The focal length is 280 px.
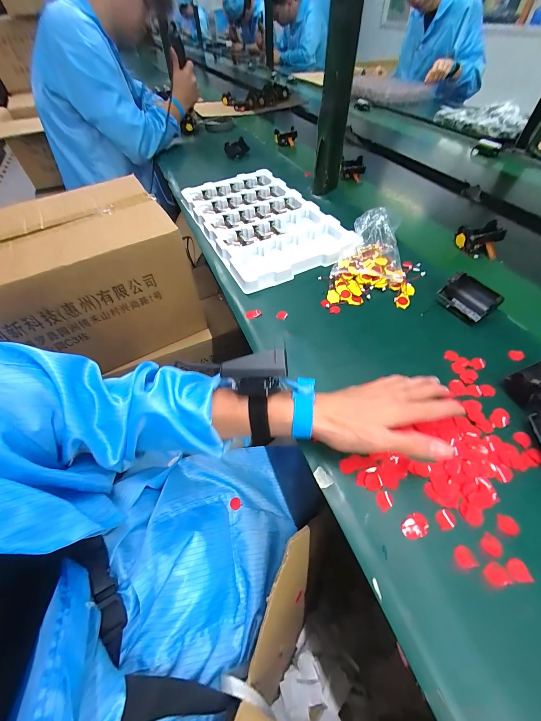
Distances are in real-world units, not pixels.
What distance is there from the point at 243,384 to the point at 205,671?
306 mm

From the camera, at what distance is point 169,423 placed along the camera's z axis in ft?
0.895

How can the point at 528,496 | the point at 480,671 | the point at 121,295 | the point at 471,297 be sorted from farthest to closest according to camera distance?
the point at 121,295
the point at 471,297
the point at 528,496
the point at 480,671

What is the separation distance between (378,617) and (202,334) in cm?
77.3

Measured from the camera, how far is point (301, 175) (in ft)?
2.539

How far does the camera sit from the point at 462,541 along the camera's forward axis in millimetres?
256

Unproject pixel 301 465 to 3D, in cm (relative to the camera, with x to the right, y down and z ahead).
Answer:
(5.1, 17.3, 46.4)

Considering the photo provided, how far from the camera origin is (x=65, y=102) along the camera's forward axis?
3.056 feet

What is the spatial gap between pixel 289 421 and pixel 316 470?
66mm

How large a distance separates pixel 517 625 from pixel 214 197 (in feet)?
2.712

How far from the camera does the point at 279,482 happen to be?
450 millimetres

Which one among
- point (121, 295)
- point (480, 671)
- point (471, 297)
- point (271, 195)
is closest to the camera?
point (480, 671)

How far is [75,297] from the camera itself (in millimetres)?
505

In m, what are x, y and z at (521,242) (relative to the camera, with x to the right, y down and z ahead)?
(0.521, -0.246, 0.584)

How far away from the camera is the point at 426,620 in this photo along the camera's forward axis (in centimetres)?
22.6

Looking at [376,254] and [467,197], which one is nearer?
[376,254]

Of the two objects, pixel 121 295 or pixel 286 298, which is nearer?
pixel 286 298

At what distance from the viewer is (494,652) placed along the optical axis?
21.3 cm

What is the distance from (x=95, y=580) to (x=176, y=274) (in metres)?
0.491

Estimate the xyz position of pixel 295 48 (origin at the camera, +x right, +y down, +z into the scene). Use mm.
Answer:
(130, -1615, 1455)

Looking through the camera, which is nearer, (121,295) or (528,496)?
(528,496)

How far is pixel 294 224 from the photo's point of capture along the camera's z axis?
24.20 inches

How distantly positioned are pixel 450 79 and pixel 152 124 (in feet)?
4.147
